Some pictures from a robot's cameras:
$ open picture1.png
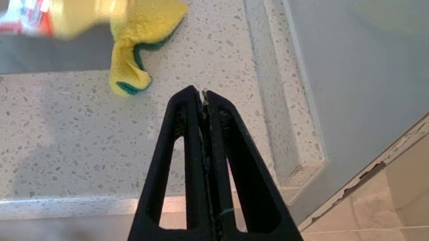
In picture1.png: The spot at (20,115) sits 31 centimeters from the camera.
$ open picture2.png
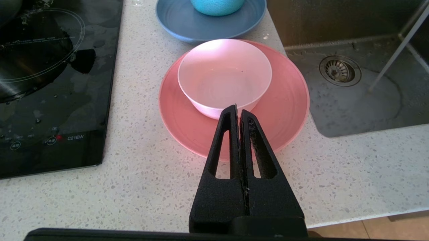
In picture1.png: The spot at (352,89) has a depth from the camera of 26 centimeters.
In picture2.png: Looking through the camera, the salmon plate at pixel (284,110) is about 27 centimeters away.
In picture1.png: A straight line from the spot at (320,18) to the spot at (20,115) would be 23 centimeters long.
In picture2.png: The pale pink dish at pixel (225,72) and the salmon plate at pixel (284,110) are 10 centimeters apart.
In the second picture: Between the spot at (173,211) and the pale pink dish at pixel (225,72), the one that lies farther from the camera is the pale pink dish at pixel (225,72).
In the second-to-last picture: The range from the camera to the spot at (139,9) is 34 centimeters.
